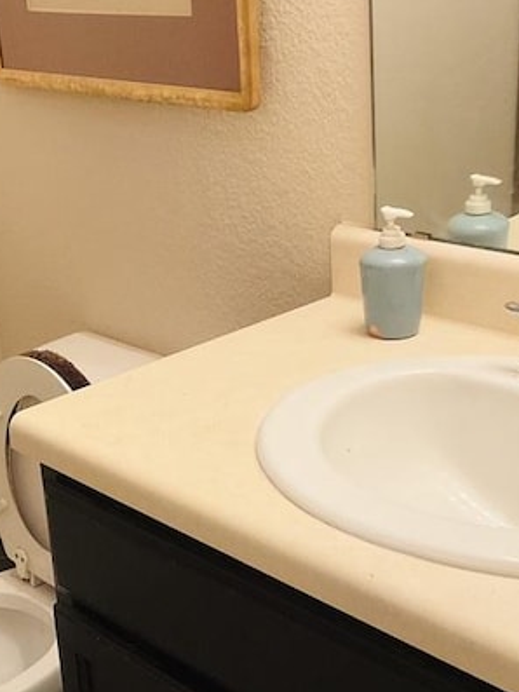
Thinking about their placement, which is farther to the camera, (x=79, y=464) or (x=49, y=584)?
(x=49, y=584)

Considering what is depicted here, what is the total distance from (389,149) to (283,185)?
17 centimetres

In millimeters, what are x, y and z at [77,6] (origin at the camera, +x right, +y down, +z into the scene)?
(-270, -503, 1792)

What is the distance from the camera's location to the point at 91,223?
1.95m

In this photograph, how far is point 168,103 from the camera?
172cm

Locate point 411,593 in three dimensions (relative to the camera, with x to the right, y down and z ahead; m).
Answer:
(0.12, 0.19, 0.94)

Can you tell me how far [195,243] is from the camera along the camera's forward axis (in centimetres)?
179

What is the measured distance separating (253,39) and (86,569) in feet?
2.32

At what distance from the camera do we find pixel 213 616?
115 centimetres

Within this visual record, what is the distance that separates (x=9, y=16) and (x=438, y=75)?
0.78 metres

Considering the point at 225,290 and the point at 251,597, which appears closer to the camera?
the point at 251,597

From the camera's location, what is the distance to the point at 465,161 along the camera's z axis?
1.49 meters

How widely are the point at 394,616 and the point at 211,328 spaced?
3.04 feet

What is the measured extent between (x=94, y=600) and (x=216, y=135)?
703 mm

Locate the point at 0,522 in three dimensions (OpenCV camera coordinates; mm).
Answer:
(-431, 294, 1977)

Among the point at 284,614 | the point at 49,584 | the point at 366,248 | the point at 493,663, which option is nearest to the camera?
the point at 493,663

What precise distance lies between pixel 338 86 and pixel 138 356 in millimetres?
562

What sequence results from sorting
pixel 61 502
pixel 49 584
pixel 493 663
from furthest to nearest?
1. pixel 49 584
2. pixel 61 502
3. pixel 493 663

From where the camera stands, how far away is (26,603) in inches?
76.1

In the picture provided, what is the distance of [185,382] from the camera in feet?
4.45

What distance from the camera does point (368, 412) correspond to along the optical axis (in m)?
1.30

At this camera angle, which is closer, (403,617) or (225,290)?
(403,617)

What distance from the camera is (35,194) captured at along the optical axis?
2060 mm
